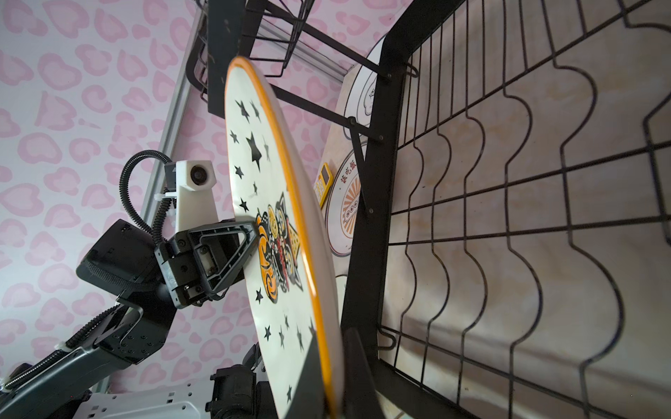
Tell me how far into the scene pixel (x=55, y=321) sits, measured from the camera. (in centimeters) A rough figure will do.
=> 58 centimeters
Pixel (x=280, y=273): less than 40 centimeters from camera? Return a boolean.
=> True
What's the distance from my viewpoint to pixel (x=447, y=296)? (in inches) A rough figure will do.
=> 8 inches
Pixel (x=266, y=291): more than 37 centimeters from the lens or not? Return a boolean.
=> False
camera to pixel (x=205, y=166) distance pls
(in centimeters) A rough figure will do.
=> 27 centimeters
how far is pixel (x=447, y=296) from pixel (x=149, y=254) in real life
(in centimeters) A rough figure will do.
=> 33 centimeters
